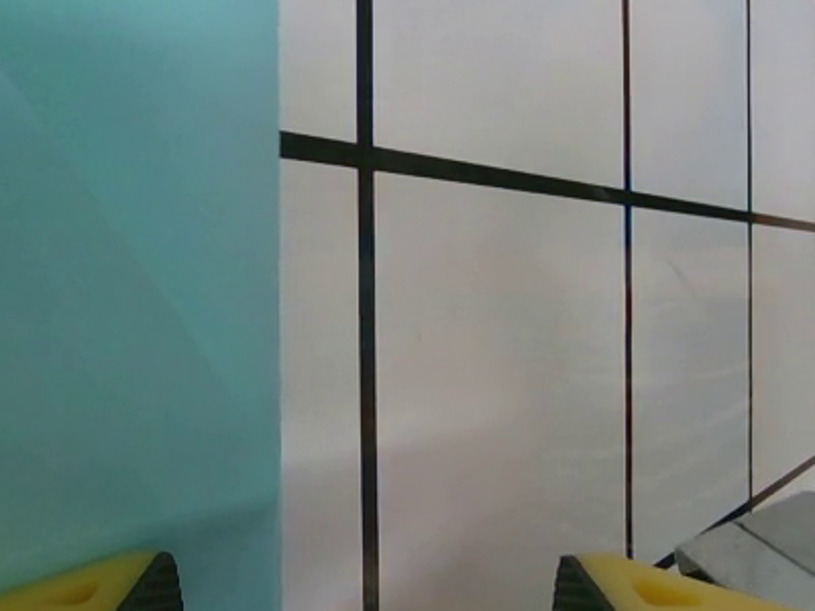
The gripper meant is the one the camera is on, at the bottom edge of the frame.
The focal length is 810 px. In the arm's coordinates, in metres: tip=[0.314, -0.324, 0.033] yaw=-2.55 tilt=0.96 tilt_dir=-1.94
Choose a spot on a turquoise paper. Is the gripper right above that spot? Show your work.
Turquoise paper: at (13, 210)
Going straight down, the gripper lands at: (227, 548)
Gap right in the image ≈ -0.030 m
Gap up in the image ≈ 0.043 m
Image right, in the arm's axes = (cos(yaw), sin(yaw)) = (cos(-2.55), sin(-2.55)) = (-0.830, -0.558)
Image up, in the arm's axes = (-sin(yaw), cos(yaw)) = (0.558, -0.830)
Move = gap right × image right + gap up × image up = -0.030 × (-0.830, -0.558) + 0.043 × (0.558, -0.830) = (0.049, -0.019) m
New position = tip + move = (0.314, -0.324) + (0.049, -0.019) = (0.363, -0.343) m
Length of the move = √(0.049² + (-0.019)²) = 0.053 m
Lined up (within 0.02 m)? 0.053 ≥ 0.02, so no
